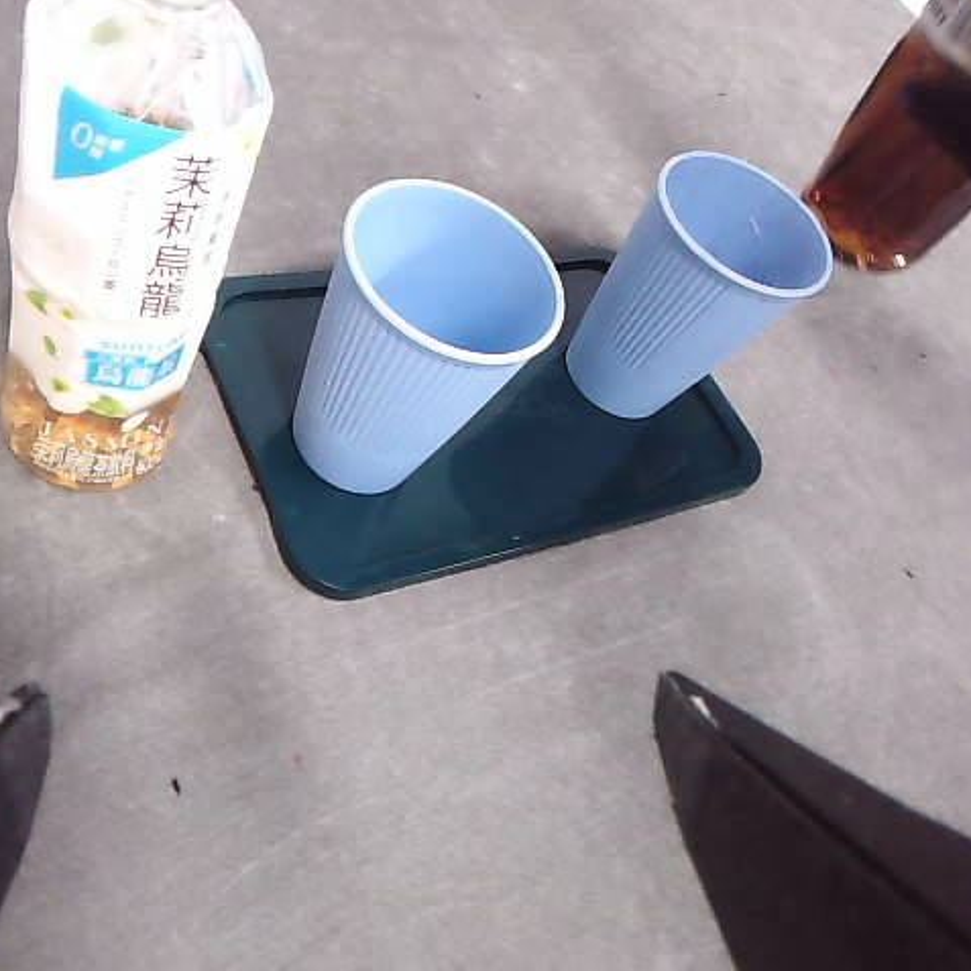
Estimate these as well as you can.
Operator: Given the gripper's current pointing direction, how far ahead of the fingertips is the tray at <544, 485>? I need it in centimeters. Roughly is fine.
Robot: 29 cm
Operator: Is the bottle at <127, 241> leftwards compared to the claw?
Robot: Yes
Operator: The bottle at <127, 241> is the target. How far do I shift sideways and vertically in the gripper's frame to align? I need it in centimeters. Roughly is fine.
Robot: Left 6 cm, then up 5 cm
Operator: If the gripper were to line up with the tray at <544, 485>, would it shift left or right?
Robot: Right
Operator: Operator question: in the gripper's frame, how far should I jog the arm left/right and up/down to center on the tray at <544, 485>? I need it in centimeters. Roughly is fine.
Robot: Right 9 cm, then down 8 cm
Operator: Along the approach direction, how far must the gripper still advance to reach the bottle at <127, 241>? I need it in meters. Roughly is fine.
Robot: 0.15 m
